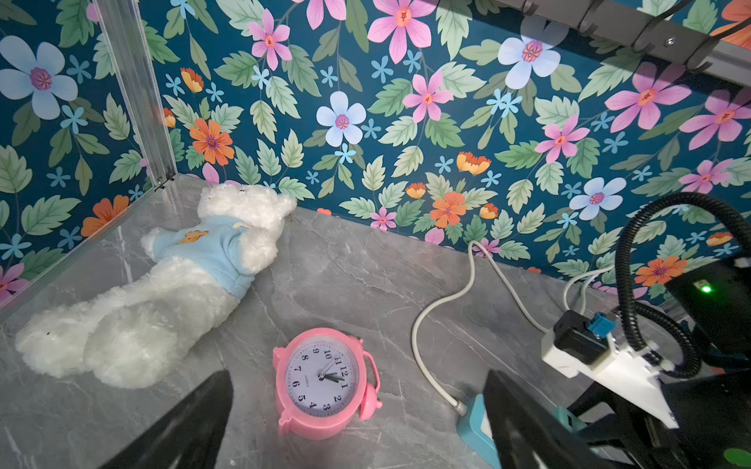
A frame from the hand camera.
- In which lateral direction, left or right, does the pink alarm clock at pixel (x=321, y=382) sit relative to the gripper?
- Left.
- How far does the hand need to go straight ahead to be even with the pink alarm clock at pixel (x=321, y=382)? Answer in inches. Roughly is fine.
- 5 inches.
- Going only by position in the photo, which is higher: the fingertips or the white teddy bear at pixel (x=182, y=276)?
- The white teddy bear at pixel (x=182, y=276).
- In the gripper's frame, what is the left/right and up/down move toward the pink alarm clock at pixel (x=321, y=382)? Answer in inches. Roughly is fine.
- Left: 2 inches; down: 7 inches.
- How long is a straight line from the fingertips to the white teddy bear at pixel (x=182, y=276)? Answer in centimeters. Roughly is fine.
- 28 centimeters.
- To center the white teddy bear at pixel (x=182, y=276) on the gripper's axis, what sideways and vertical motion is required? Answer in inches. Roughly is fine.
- Left: 8 inches; down: 3 inches.
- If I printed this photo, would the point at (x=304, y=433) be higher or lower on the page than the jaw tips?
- Lower.
